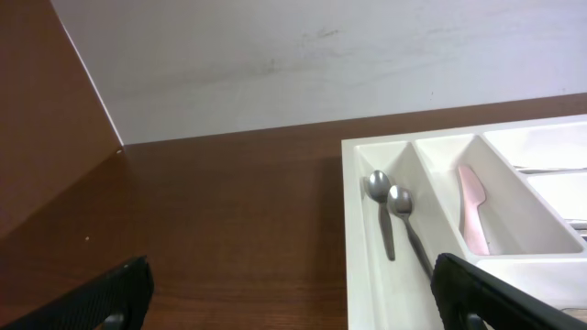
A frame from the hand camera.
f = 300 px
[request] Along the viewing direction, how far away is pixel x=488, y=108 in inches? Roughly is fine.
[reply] about 21 in
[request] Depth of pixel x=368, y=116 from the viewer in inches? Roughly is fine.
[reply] about 24 in
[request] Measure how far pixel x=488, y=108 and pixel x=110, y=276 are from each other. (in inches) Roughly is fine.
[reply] about 25 in
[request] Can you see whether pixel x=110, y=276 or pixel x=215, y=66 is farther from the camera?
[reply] pixel x=215, y=66
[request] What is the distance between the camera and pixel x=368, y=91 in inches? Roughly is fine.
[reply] about 23 in
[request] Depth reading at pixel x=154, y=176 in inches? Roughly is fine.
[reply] about 22 in
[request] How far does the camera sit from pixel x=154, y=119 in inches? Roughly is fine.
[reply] about 27 in
